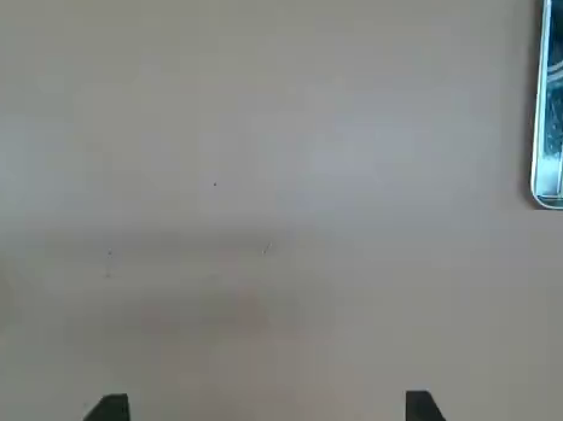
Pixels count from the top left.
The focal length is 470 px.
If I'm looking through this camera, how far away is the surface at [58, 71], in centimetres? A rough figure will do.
Looks like 57 cm.

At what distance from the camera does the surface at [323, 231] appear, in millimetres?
It's 560 mm away.

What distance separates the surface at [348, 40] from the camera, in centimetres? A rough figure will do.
Estimated at 55 cm.

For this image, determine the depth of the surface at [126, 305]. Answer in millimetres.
Around 575 mm.

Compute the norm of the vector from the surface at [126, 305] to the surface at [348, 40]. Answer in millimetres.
My estimate is 415 mm.

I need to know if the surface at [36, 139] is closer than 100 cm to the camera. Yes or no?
yes

